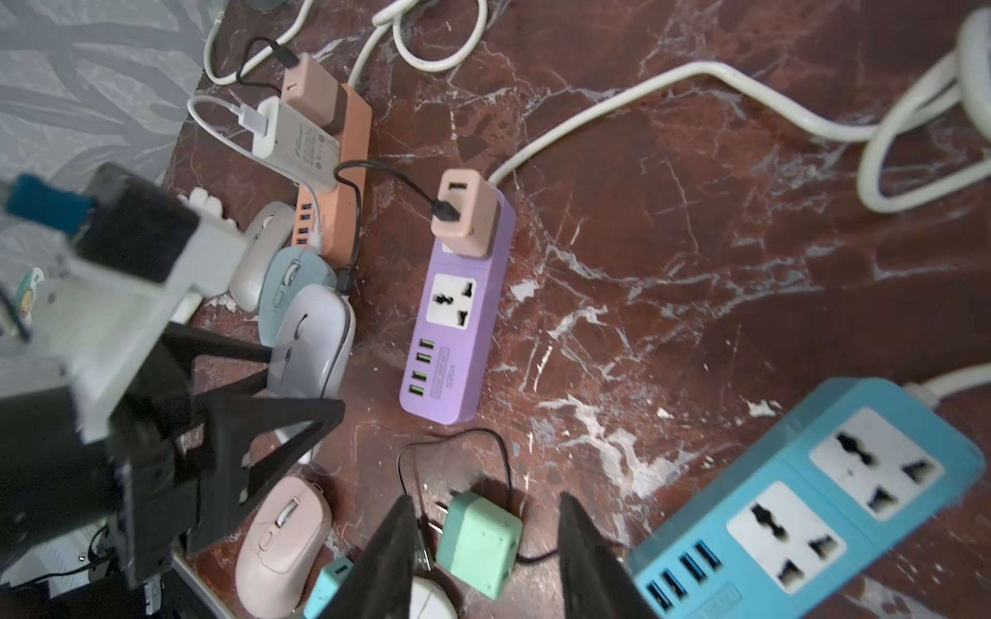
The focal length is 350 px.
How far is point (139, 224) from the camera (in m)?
0.126
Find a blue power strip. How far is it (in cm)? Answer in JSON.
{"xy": [862, 462], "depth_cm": 15.8}
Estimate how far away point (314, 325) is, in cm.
20.8
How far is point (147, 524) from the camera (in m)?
0.136
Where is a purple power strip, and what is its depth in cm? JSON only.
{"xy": [449, 351], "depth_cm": 24.3}
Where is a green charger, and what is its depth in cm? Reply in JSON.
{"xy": [480, 538], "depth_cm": 21.6}
